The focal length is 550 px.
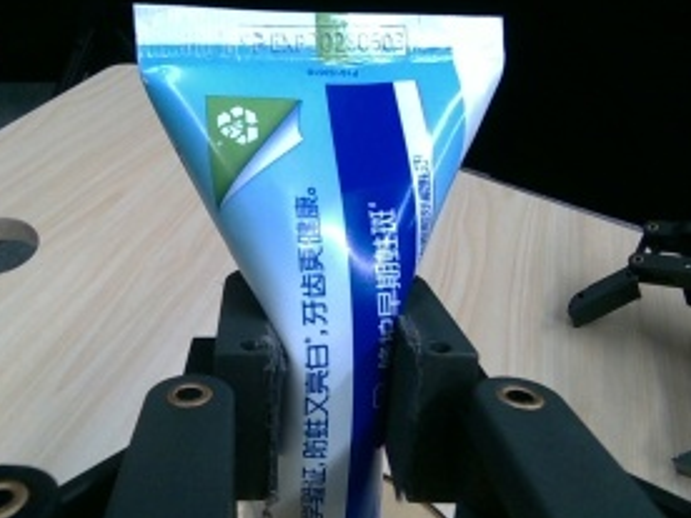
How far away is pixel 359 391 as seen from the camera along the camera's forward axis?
0.279ft

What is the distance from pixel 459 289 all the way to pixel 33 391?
0.252 m

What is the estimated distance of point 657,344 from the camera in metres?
0.360

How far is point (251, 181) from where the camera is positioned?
0.260 feet

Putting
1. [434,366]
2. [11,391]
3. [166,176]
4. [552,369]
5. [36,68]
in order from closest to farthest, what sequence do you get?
[434,366] → [11,391] → [552,369] → [166,176] → [36,68]

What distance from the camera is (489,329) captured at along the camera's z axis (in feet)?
1.109

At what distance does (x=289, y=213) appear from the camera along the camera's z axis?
80 mm

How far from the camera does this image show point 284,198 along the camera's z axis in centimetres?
8.0

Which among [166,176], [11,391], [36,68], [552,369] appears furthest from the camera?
[36,68]

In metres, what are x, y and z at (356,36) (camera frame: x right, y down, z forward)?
(0.002, -0.035, 0.088)

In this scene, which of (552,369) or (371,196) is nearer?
(371,196)

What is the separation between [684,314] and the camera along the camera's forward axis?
0.386 m

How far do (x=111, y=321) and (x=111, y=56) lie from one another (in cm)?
131.1

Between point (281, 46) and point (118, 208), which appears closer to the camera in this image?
point (281, 46)

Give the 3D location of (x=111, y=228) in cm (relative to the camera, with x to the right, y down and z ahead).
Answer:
(-14.5, -1.9, 32.2)

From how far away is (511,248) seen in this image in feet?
1.307

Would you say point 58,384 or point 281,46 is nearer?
point 281,46

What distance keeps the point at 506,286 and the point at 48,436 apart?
0.931 ft

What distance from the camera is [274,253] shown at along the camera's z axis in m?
0.080

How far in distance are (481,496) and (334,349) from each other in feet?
0.092

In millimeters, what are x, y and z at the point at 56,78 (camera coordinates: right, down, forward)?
(-794, -498, 1412)

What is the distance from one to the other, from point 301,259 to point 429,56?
39 millimetres
